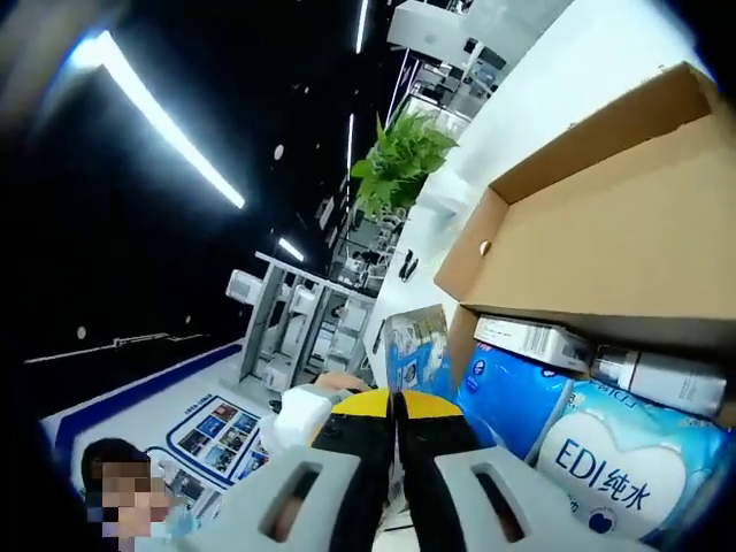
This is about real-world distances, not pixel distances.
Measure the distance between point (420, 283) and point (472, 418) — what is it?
2.037ft

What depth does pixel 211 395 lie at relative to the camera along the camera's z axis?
160.2cm

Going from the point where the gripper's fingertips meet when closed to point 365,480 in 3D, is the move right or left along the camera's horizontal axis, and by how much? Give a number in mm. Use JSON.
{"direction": "left", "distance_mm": 18}

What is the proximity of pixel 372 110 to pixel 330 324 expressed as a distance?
4.63m

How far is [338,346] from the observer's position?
2.31 metres

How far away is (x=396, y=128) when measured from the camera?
1.861ft

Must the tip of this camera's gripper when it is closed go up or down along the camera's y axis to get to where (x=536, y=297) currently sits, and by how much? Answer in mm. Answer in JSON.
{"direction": "up", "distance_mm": 44}

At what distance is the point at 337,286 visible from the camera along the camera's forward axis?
223.0 cm

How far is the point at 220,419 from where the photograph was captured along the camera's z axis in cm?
136.9

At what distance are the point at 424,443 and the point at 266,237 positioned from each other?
12.904 ft

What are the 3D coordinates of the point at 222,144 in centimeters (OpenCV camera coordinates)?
(-160.7, -132.7, 166.1)

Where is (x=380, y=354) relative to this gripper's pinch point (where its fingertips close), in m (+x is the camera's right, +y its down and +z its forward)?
(-0.042, 0.244, 0.821)

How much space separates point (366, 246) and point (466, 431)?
212.70 inches

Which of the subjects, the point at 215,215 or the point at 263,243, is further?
the point at 263,243

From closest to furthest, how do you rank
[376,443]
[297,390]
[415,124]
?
[376,443]
[297,390]
[415,124]

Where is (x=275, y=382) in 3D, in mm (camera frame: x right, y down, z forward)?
(-1189, 1077, 2204)

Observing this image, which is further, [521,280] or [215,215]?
[215,215]

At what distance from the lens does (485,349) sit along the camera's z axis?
23.4 centimetres

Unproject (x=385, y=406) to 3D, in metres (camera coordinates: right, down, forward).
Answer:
(-0.001, 0.051, 0.088)

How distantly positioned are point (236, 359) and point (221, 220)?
173.5 centimetres

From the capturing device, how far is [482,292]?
225 millimetres

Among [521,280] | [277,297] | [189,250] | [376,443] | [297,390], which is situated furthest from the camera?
[277,297]

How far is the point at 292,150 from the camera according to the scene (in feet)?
9.82

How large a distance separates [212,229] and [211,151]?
35.92 inches

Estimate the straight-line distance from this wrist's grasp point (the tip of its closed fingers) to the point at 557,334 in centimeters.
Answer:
11.1

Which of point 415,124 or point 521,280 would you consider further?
point 415,124

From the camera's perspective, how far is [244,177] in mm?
2292
